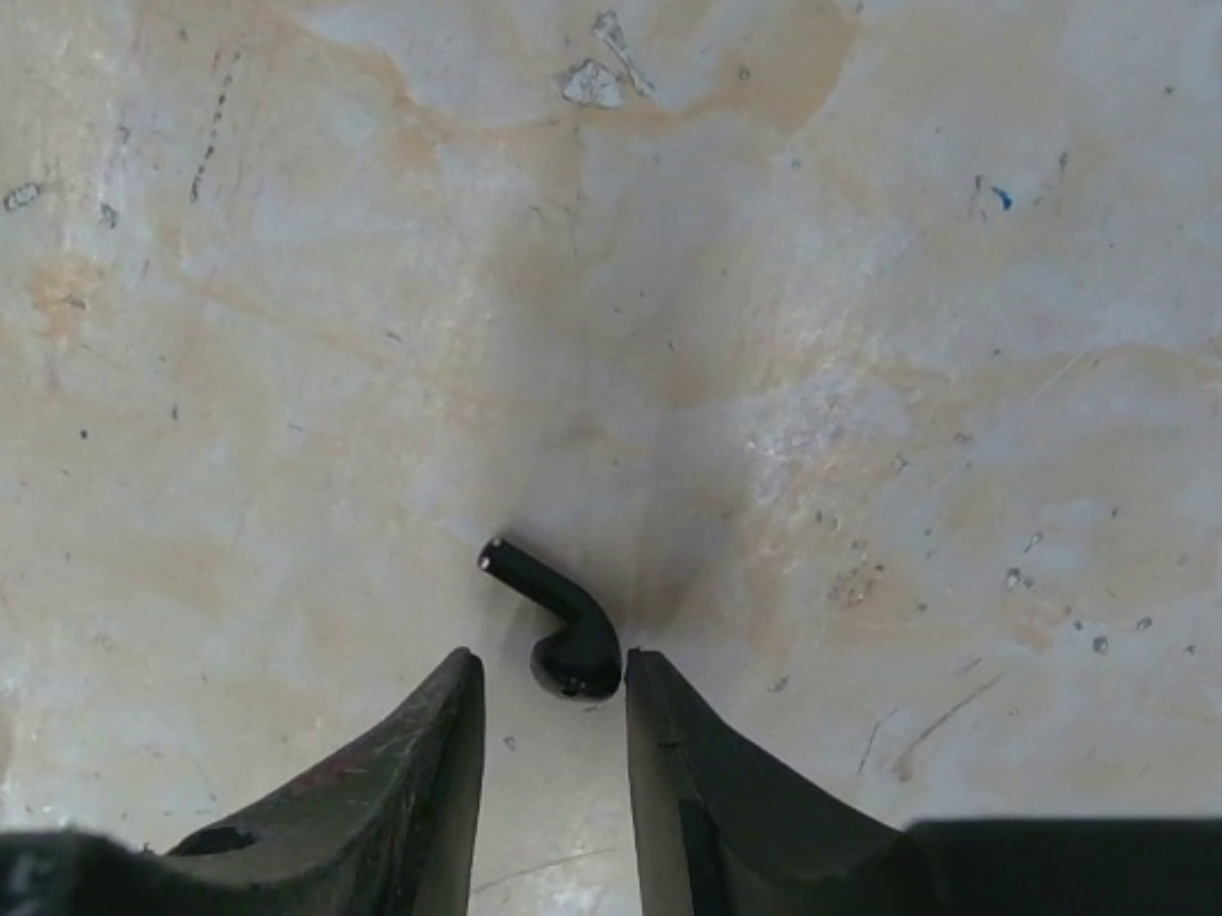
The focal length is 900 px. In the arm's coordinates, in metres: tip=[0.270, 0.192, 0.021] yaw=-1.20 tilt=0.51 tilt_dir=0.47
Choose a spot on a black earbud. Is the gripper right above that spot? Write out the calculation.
Black earbud: at (579, 659)
Going straight down, the gripper lands at: (561, 649)
Error right in the image ≈ 0.002 m
Error up in the image ≈ -0.002 m
Image right, in the arm's axes = (cos(yaw), sin(yaw)) = (cos(-1.20), sin(-1.20)) = (0.362, -0.932)
Image up, in the arm's axes = (-sin(yaw), cos(yaw)) = (0.932, 0.362)
Move = error right × image right + error up × image up = 0.002 × (0.362, -0.932) + (-0.002) × (0.932, 0.362) = (-0.001, -0.003) m
Target = tip + move = (0.270, 0.192) + (-0.001, -0.003) = (0.269, 0.189) m
Distance to move = √((-0.001)² + (-0.003)²) = 0.003 m
Lined up (within 0.02 m)? 0.003 < 0.02, so yes
